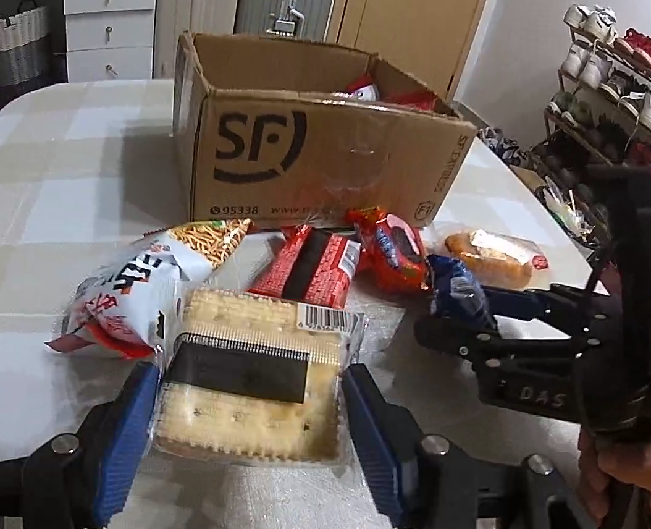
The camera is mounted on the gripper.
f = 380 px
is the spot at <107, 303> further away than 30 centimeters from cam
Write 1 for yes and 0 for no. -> 0
